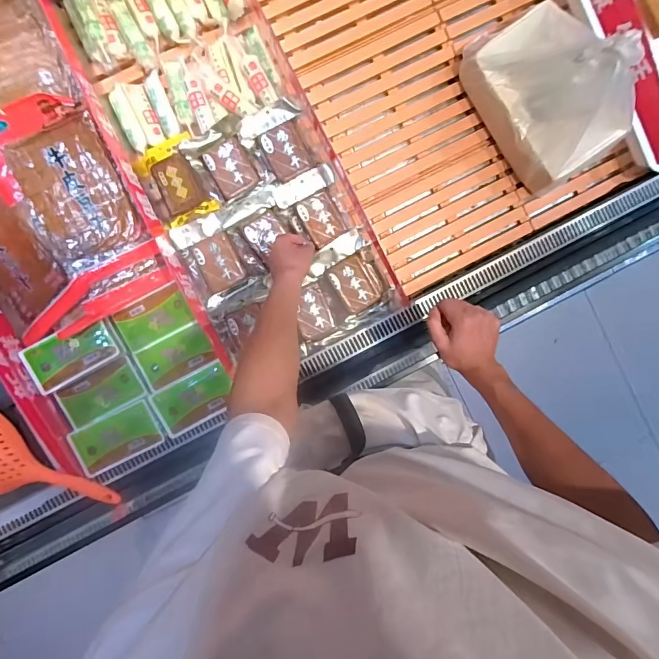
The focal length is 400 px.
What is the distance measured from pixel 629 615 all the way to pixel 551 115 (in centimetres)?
77.4

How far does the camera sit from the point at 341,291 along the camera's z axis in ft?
2.461

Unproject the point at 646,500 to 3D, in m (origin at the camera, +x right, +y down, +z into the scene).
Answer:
(1.331, 0.708, 1.673)

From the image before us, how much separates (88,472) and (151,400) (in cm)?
16.3

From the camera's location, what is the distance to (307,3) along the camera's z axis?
783 mm

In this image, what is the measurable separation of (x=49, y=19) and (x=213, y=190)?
0.368 m

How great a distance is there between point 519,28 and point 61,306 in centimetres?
98.6

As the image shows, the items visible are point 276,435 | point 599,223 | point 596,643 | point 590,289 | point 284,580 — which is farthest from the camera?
point 590,289

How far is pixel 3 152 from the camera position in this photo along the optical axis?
0.649m

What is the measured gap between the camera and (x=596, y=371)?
162.8 centimetres

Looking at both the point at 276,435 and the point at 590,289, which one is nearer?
the point at 276,435

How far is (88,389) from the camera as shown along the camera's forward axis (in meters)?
0.756

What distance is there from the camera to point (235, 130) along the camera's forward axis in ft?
2.423

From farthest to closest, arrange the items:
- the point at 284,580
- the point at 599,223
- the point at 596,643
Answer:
the point at 599,223 → the point at 284,580 → the point at 596,643

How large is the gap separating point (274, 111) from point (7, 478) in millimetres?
800

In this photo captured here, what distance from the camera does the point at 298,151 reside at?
0.747 m

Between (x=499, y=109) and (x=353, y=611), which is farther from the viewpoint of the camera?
(x=499, y=109)

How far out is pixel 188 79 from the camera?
73.9 cm

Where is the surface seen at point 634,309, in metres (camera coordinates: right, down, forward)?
(1.227, -0.087, 1.564)

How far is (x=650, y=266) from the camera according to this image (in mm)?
1344

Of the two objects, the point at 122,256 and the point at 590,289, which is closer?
the point at 122,256

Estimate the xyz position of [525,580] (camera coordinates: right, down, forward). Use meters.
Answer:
(0.106, 0.134, 0.219)

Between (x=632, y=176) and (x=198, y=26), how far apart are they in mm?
955
